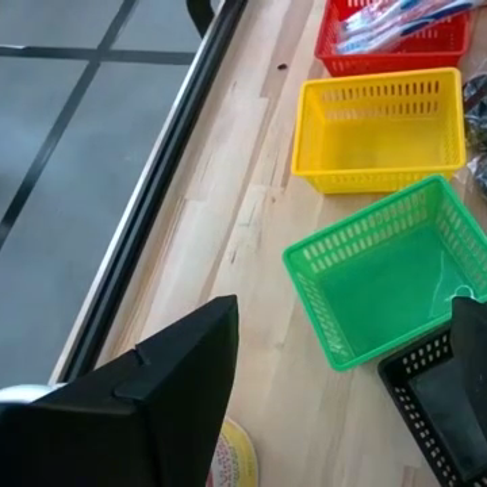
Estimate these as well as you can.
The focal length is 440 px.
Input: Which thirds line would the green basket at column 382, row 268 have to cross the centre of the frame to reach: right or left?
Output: left
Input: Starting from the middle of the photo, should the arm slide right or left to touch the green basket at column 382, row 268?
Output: right
